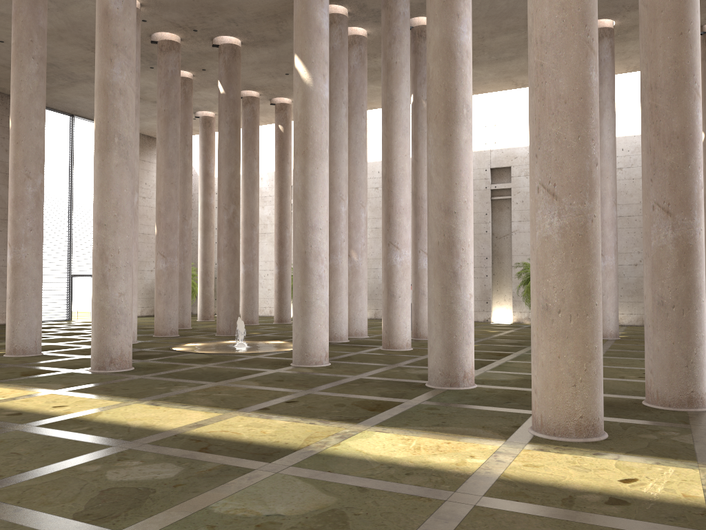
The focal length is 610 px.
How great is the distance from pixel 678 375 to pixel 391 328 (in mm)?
8677

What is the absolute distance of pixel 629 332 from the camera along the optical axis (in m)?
22.6

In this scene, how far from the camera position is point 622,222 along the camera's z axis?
26.5 meters

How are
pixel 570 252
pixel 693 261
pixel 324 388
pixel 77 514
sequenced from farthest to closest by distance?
pixel 324 388, pixel 693 261, pixel 570 252, pixel 77 514

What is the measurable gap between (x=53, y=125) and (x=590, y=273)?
30.2m

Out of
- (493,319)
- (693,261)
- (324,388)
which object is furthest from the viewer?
(493,319)

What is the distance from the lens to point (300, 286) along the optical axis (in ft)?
43.4

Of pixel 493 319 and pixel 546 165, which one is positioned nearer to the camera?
pixel 546 165

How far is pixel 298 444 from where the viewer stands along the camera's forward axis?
666 cm

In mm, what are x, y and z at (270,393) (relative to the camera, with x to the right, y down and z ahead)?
(-1324, 2066, 9823)

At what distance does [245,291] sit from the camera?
27287 mm

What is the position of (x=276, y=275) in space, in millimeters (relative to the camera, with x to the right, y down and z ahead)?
(-3539, 464, 28402)

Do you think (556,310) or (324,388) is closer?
(556,310)

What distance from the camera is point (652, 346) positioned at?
877 centimetres

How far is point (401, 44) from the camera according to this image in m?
16.7

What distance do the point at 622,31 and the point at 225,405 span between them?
19365mm

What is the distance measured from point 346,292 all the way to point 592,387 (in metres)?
12.6

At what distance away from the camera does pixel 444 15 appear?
34.4 ft

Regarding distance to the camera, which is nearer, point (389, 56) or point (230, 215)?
point (389, 56)

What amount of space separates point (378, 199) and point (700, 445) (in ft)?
84.9

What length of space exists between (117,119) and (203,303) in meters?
18.8

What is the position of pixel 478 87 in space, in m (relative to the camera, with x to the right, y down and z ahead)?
(5.53, -7.85, 27.02)

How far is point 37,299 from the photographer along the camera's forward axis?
15.4 m
